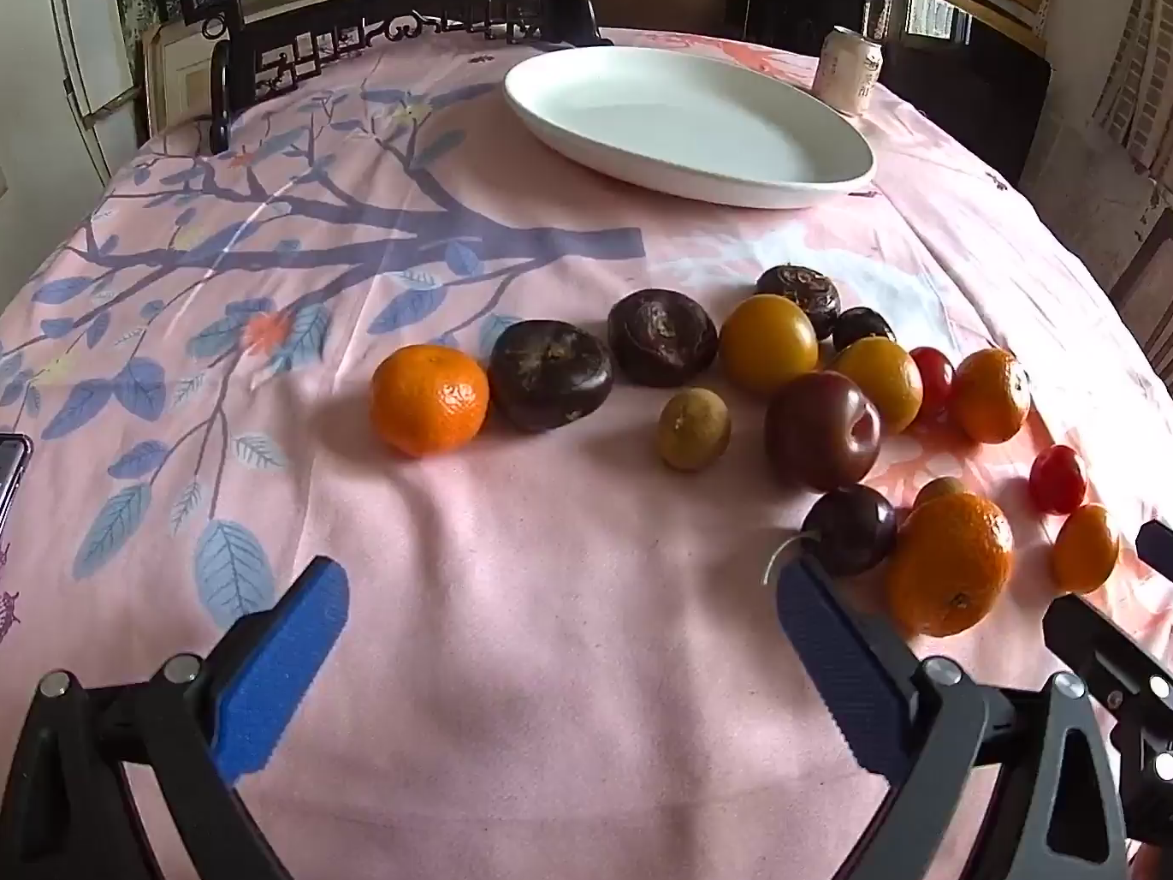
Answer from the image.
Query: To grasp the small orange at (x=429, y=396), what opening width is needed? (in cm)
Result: 3.6 centimetres
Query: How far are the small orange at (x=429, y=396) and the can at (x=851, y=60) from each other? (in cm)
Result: 52.5 centimetres
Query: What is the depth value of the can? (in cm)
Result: 37.7 centimetres
